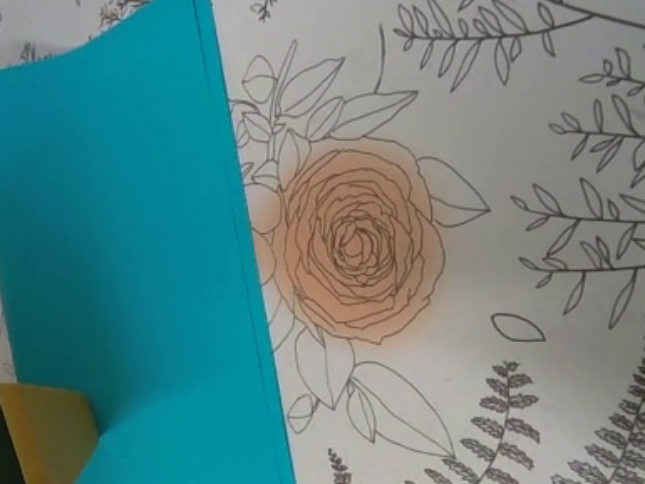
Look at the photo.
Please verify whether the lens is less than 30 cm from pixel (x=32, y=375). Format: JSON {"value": true}
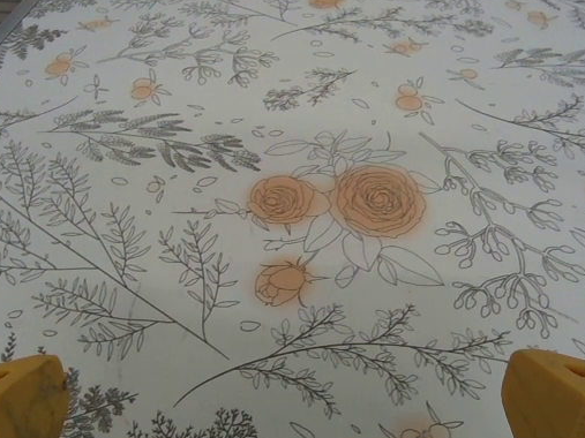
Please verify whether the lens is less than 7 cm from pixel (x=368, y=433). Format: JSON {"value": false}
